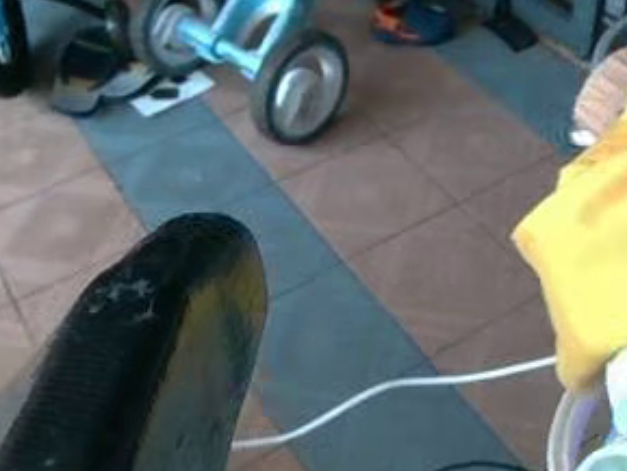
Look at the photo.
Q1. What's the distance from my viewpoint to the spot at (450, 150) in inches? Use a full sentence.
A1. Seen from the camera, the spot at (450, 150) lies at a depth of 47.1 inches.

Q2. Estimate the distance from the camera to the spot at (363, 387). I need it in inches. Use a full sentence.
A2. From where the picture was taken, the spot at (363, 387) is about 38.6 inches away.

Q3. Length of the straight line joining the spot at (450, 150) and the spot at (515, 35) in inches? Use a full sentence.
A3. The estimated distance from the spot at (515, 35) to the spot at (450, 150) is 10.7 inches.

Q4. distance from camera to the spot at (426, 198) in inches? Tell me briefly.
A4. The depth of the spot at (426, 198) is 45.0 inches.

